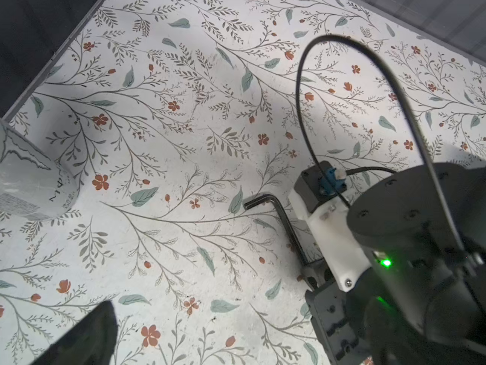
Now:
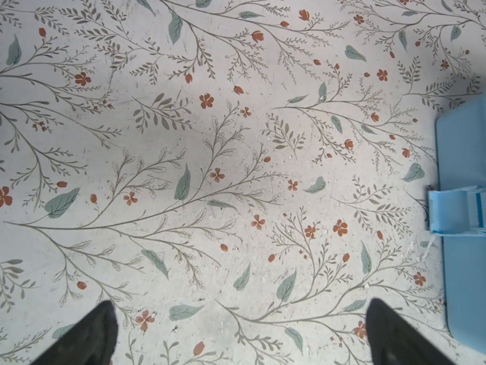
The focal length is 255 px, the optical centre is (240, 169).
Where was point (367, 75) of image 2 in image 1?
[395, 142]
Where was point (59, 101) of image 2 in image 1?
[154, 119]
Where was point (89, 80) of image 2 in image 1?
[178, 108]
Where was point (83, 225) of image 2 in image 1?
[156, 217]
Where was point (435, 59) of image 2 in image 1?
[455, 139]
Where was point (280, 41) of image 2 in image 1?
[327, 103]
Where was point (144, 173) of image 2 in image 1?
[208, 186]
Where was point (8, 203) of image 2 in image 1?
[105, 187]
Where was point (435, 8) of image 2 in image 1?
[459, 98]
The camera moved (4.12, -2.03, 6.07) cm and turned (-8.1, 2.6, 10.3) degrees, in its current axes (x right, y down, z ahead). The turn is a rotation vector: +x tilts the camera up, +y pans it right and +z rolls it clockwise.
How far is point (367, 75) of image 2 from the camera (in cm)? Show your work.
Match in image 1: (395, 142)
Lens distortion: small, but non-square pixels can throw off triangulation
Depth by eye ≈ 33.1 cm
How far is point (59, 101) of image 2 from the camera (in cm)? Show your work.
Match in image 1: (154, 119)
Lens distortion: small
Without the rotation = (154, 119) rotated by (8.1, -2.6, -10.3) degrees = (126, 98)
Parallax in x = 126 − 59 = 67 px
Pixels from centre = 126 − 240 = -114 px
Depth = (focal length × move right − pixels from centre × move ahead) ÷ parallax = (255 × 4.12 − (-114) × 6.07) ÷ 67 = (1050.6 − (-691.98)) ÷ 67 = 1742.58 ÷ 67 = 26.0 cm
